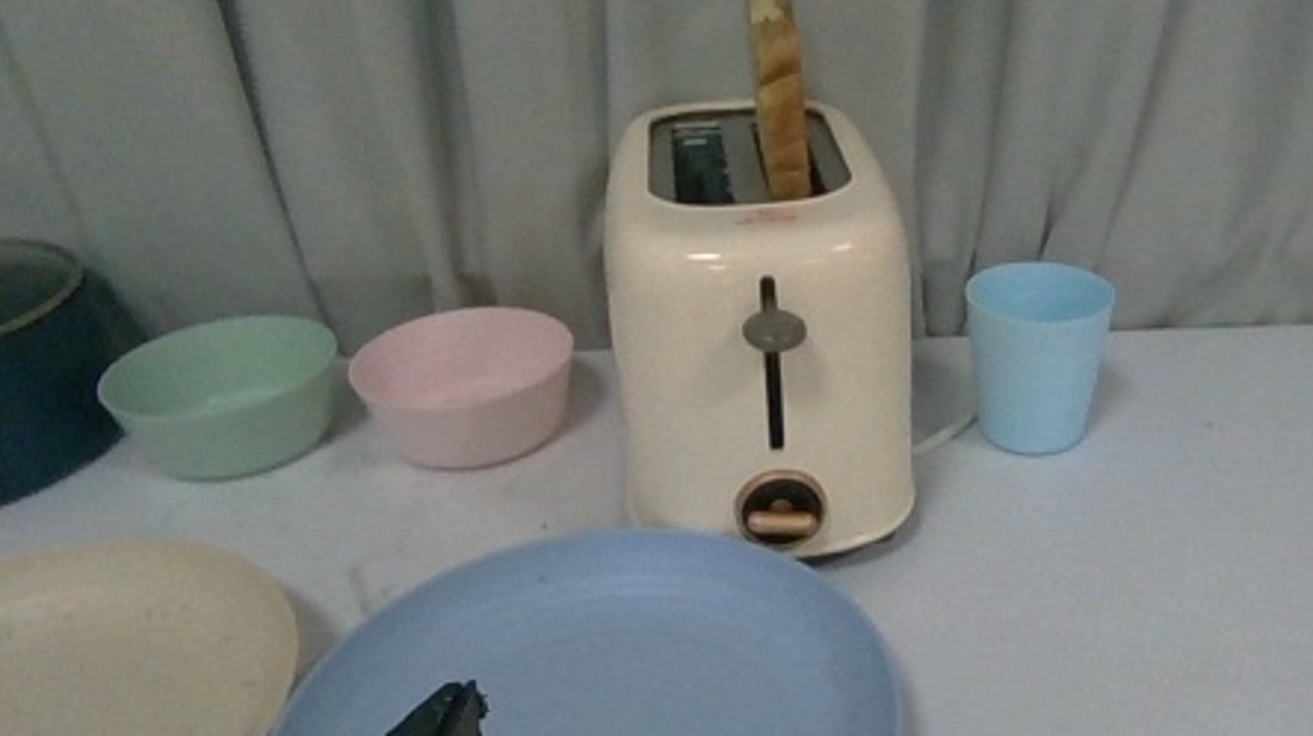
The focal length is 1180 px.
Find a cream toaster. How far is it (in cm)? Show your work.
Position in the image: (755, 305)
Opposite edges: (614, 333), (909, 328)
Span in the image = √((909 − 614)² + (333 − 328)²) = 295 px
True span ≈ 12.6 cm
Depth = focal length × true span / span in the image = 1180 × 12.6 / 295 = 50.4 cm
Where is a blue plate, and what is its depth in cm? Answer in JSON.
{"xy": [696, 713], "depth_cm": 46.5}
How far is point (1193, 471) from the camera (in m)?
0.62
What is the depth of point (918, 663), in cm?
49.4
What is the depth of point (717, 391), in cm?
48.9
